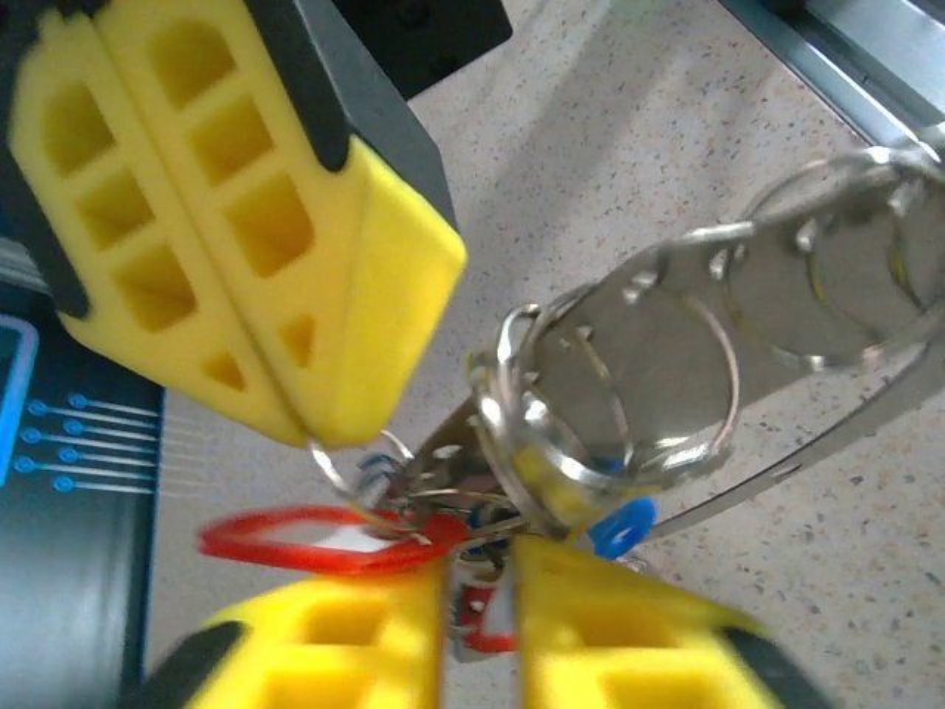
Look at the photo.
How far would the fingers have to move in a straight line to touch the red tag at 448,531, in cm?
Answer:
1.1 centimetres.
